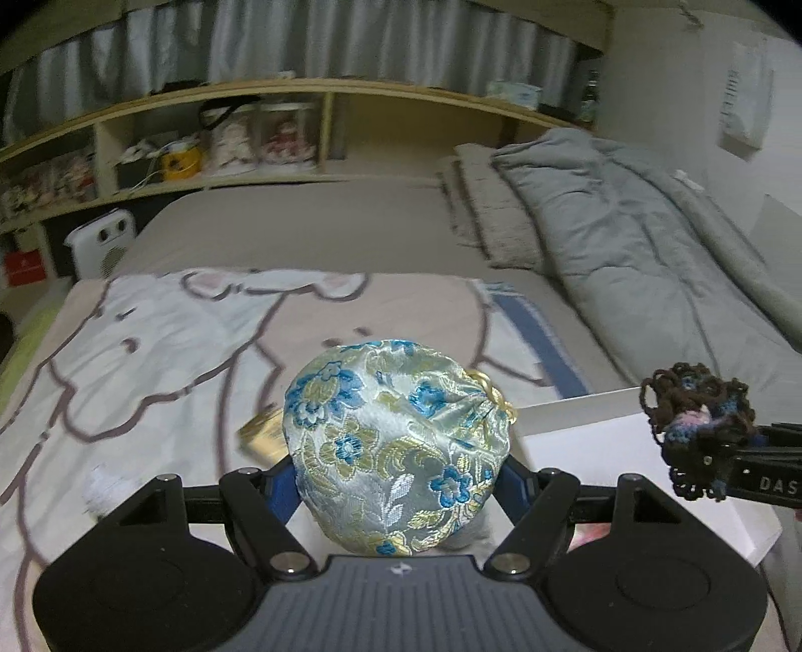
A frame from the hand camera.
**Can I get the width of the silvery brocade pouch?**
about 80 millimetres

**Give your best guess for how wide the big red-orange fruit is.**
no big red-orange fruit visible

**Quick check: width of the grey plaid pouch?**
not in frame

